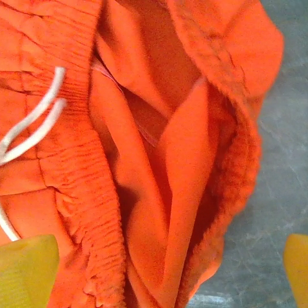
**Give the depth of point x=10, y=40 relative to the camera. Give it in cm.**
~16.0 cm

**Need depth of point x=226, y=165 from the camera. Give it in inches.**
~6.1 in

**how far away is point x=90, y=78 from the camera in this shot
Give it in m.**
~0.171 m

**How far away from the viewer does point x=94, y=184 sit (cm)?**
~16.4 cm

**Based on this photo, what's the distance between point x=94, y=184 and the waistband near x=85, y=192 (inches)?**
~0.3 in

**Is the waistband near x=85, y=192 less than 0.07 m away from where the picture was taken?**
No

